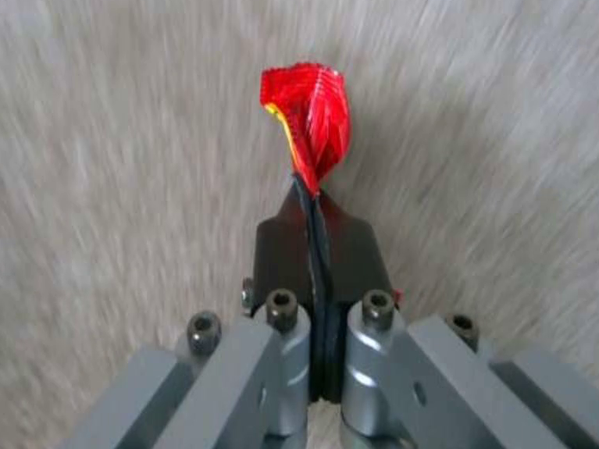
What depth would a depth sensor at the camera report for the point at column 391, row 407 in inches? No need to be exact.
around 4 inches
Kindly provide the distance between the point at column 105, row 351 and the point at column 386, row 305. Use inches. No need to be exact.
around 4 inches
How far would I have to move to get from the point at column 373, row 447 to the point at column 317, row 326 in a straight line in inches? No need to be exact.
around 1 inch
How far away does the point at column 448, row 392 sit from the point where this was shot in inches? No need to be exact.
around 3 inches
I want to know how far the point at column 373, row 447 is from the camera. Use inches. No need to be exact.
around 4 inches
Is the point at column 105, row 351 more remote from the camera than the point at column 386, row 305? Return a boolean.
true
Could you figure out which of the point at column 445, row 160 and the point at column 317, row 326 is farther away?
the point at column 445, row 160
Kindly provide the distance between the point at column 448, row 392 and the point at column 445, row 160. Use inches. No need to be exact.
around 4 inches
